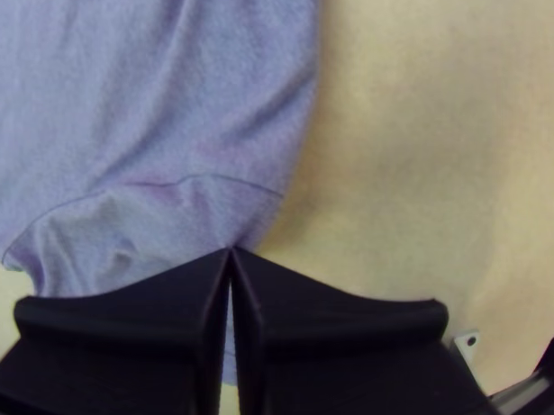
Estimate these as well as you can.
Give me the direct distance from the surface at x=471, y=13 to the surface at x=369, y=160.
(A) 16.5 centimetres
(B) 24.1 centimetres
(C) 11.2 centimetres
Answer: (C) 11.2 centimetres
Can you tell if the surface at x=313, y=90 is more than 7 centimetres away from the camera?
(A) No
(B) Yes
Answer: (B) Yes
What is the distance between the surface at x=425, y=49 and the surface at x=131, y=382, measured point to point?
(A) 29.9 centimetres
(B) 17.8 centimetres
Answer: (B) 17.8 centimetres
The surface at x=131, y=382 closer than 5 centimetres to the lens?
(A) No
(B) Yes
Answer: (B) Yes
How far does the camera sit from the surface at x=73, y=76?
(A) 14.4 centimetres
(B) 8.0 centimetres
(C) 26.0 centimetres
(D) 47.0 centimetres
Answer: (A) 14.4 centimetres
What's the front-to-back distance from the surface at x=425, y=49 to the surface at x=81, y=178, relative to the camera?
(A) 2.5 centimetres
(B) 4.7 centimetres
Answer: (A) 2.5 centimetres
Tell me how far into the scene the surface at x=369, y=160 sits, measured from the camera.
(A) 28.7 centimetres
(B) 15.5 centimetres
Answer: (B) 15.5 centimetres
For this image, determine the depth of the surface at x=471, y=13.
(A) 12.7 centimetres
(B) 7.1 centimetres
(C) 4.0 centimetres
(D) 22.5 centimetres
Answer: (A) 12.7 centimetres
